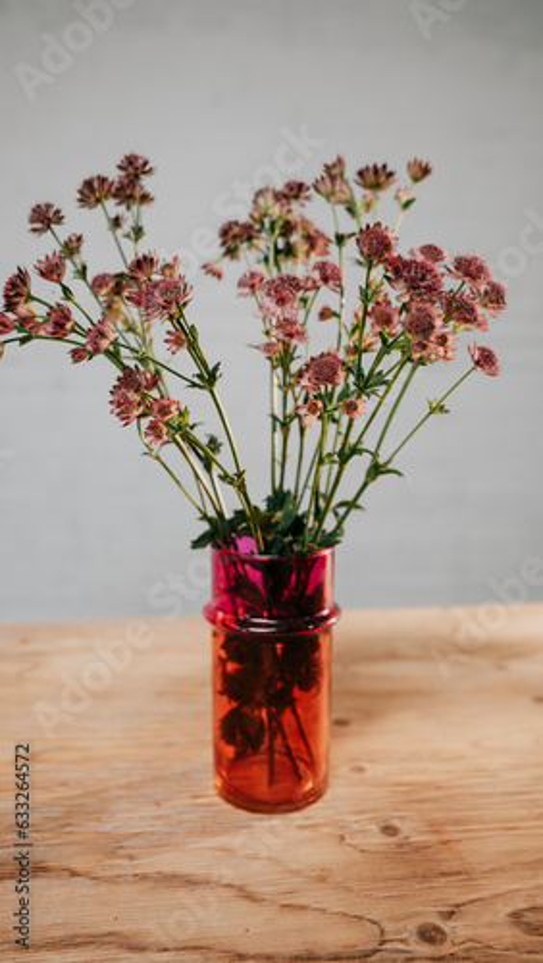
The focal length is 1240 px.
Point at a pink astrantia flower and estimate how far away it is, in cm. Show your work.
Position in the image: (131, 393)
Edge pixels: (120, 420), (141, 368)
Size in pixels = √((141 - 120)² + (420 - 368)²) = 56 px
True size ≈ 3.4 cm
Distance from the camera = focal length × true size / size in pixels = 1240 × 3.4 / 56 = 75.3 cm
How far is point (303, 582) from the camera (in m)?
0.811
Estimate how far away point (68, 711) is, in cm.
98.0
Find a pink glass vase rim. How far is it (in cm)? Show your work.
Position in the image: (270, 557)
Edge pixels: (212, 549), (332, 553)
Size in pixels = √((332 - 212)² + (553 - 549)²) = 120 px
True size ≈ 7.7 cm
Distance from the camera = focal length × true size / size in pixels = 1240 × 7.7 / 120 = 79.6 cm
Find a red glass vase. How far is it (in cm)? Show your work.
Position in the image: (270, 676)
Edge pixels: (270, 555), (270, 811)
Size in pixels = 811 - 555 = 256 px
True size ≈ 16.8 cm
Distance from the camera = focal length × true size / size in pixels = 1240 × 16.8 / 256 = 81.4 cm
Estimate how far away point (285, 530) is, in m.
0.840
